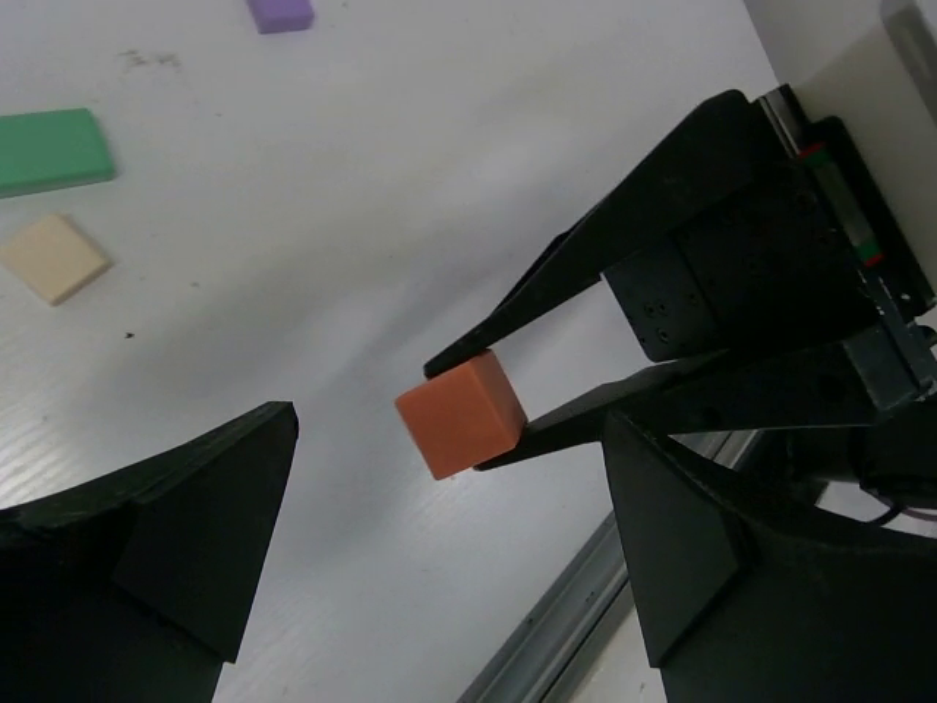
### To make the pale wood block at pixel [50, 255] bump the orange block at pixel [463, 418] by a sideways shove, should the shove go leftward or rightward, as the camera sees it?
rightward

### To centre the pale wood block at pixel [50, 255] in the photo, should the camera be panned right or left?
left

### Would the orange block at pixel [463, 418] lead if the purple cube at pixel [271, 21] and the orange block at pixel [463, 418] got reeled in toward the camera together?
yes

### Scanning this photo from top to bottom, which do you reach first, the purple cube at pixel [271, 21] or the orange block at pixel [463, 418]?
the purple cube

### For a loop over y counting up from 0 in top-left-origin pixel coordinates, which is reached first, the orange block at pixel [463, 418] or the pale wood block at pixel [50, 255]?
the pale wood block

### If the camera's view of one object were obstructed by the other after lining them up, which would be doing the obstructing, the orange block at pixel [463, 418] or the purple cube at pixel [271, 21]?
the orange block

